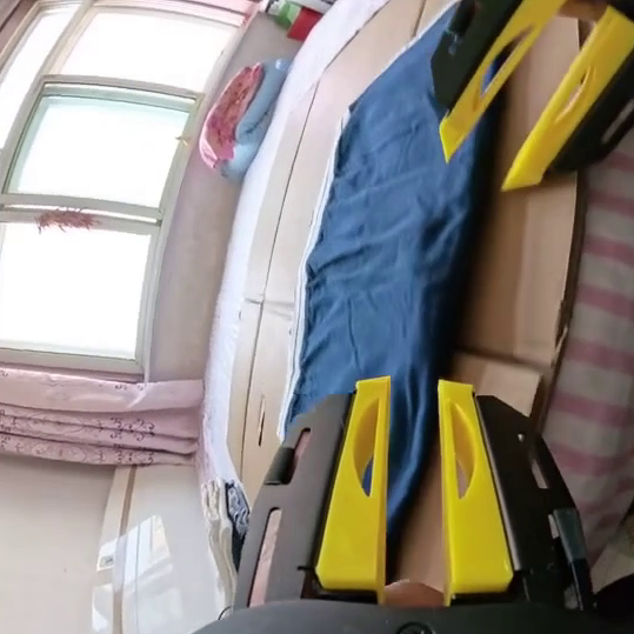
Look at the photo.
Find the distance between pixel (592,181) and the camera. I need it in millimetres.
236 mm or so.
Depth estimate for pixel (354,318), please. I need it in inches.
Roughly 19.3 in from the viewpoint.
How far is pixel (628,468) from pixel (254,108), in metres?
2.993 m or so.
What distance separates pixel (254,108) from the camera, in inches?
Its depth is about 95.8 in.
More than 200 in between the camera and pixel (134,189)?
Nope
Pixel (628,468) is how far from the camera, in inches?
Around 9.7 in.
